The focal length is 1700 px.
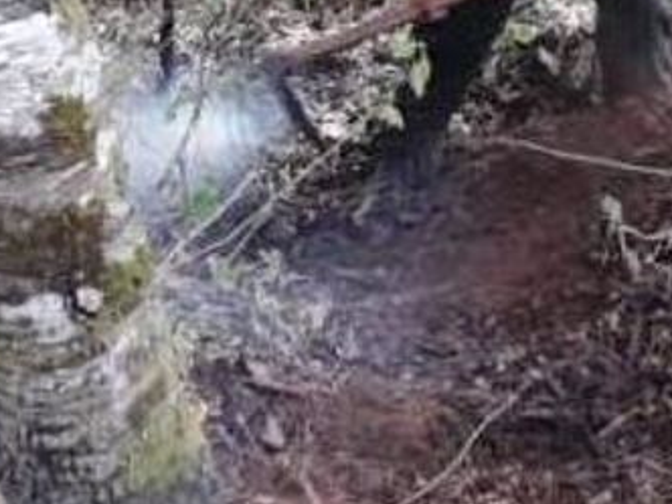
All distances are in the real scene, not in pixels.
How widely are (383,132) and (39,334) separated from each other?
305 centimetres

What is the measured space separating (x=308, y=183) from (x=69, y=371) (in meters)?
3.02

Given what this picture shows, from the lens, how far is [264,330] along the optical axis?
493 cm

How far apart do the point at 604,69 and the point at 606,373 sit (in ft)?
6.28

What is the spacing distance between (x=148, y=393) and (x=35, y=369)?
28 cm

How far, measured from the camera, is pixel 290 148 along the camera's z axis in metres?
6.68

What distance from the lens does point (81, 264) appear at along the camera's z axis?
3.42 m

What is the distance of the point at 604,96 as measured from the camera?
6318 mm

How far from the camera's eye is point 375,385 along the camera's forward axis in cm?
473

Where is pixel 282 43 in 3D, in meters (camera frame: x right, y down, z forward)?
(-0.23, -0.90, 7.32)

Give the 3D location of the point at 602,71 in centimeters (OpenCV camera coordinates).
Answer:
(99, -67, 630)

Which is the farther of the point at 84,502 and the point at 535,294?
the point at 535,294

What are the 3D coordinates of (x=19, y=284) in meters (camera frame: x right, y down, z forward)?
(-0.63, 0.06, 3.39)

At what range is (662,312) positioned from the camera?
191 inches

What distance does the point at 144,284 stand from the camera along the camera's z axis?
3.56 m

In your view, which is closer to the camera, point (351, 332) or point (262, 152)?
point (351, 332)

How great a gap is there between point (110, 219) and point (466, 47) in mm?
2804

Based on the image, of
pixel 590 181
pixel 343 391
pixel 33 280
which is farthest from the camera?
pixel 590 181

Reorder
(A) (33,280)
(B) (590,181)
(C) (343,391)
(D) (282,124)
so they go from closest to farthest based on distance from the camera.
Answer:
1. (A) (33,280)
2. (C) (343,391)
3. (B) (590,181)
4. (D) (282,124)

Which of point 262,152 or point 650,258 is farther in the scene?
point 262,152

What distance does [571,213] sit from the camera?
5.62 metres

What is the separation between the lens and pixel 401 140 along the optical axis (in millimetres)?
6187

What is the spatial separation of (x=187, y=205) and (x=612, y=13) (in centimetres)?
179
